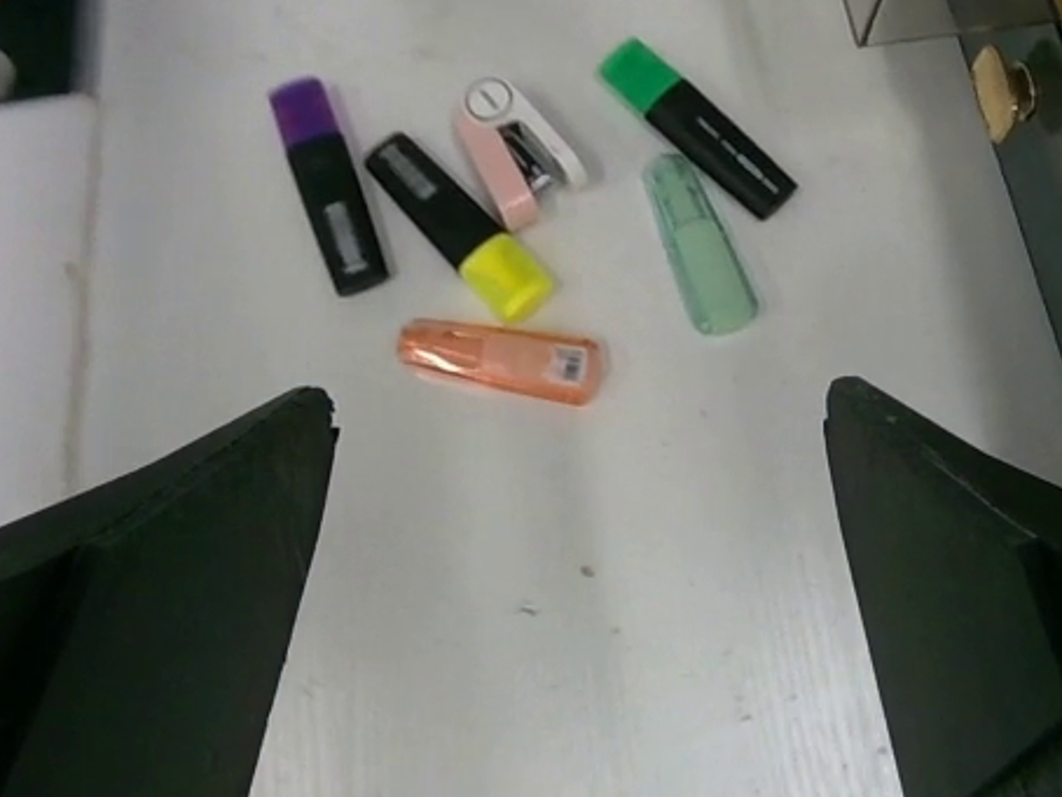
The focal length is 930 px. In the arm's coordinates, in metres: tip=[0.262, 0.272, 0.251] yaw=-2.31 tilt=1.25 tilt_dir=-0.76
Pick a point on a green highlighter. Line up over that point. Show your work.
Green highlighter: pixel (712, 279)
Where the gripper would land: (580, 551)
Offset right in the picture ~ 0.055 m
Offset up in the picture ~ 0.107 m
Picture right, in the arm's axes = (cos(yaw), sin(yaw)) = (cos(-2.31), sin(-2.31)) = (-0.674, -0.739)
Picture up, in the arm's axes = (-sin(yaw), cos(yaw)) = (0.739, -0.674)
Move = offset right * picture right + offset up * picture up = 0.055 * (-0.674, -0.739) + 0.107 * (0.739, -0.674) = (0.042, -0.113) m
Target = tip + move = (0.262, 0.272) + (0.042, -0.113) = (0.304, 0.159) m
Distance to move = sqrt(0.042**2 + (-0.113)**2) = 0.121 m
Lined up before the move (within 0.02 m)? 0.121 >= 0.02, so no
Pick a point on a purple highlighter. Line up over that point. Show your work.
Purple highlighter: pixel (316, 150)
Where the gripper would land: (580, 551)
Offset right in the picture ~ -0.116 m
Offset up in the picture ~ 0.170 m
Picture right, in the arm's axes = (cos(yaw), sin(yaw)) = (cos(-2.31), sin(-2.31)) = (-0.674, -0.739)
Picture up, in the arm's axes = (-sin(yaw), cos(yaw)) = (0.739, -0.674)
Move = offset right * picture right + offset up * picture up = -0.116 * (-0.674, -0.739) + 0.170 * (0.739, -0.674) = (0.204, -0.029) m
Target = tip + move = (0.262, 0.272) + (0.204, -0.029) = (0.466, 0.243) m
Distance to move = sqrt(0.204**2 + (-0.029)**2) = 0.206 m
Lined up before the move (within 0.02 m)? 0.206 >= 0.02, so no
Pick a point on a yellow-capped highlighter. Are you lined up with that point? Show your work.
Yellow-capped highlighter: pixel (499, 267)
Where the gripper would land: (580, 551)
Offset right in the picture ~ -0.033 m
Offset up in the picture ~ 0.113 m
Picture right, in the arm's axes = (cos(yaw), sin(yaw)) = (cos(-2.31), sin(-2.31)) = (-0.674, -0.739)
Picture up, in the arm's axes = (-sin(yaw), cos(yaw)) = (0.739, -0.674)
Move = offset right * picture right + offset up * picture up = -0.033 * (-0.674, -0.739) + 0.113 * (0.739, -0.674) = (0.106, -0.052) m
Target = tip + move = (0.262, 0.272) + (0.106, -0.052) = (0.368, 0.220) m
Distance to move = sqrt(0.106**2 + (-0.052)**2) = 0.118 m
Lined up (within 0.02 m)? 0.118 >= 0.02, so no
